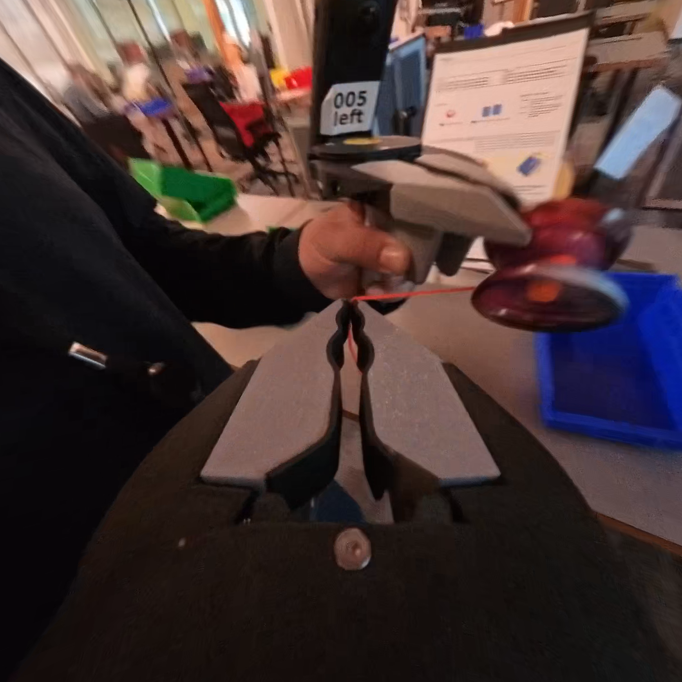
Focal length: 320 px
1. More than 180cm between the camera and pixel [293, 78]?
yes
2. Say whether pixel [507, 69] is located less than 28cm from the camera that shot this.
no
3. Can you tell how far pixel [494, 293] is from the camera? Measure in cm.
roughly 13.5cm
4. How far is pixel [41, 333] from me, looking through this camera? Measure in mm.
roughly 169mm
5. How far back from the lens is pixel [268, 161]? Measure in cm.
roughly 317.0cm
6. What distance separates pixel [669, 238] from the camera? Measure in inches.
roughly 28.5in
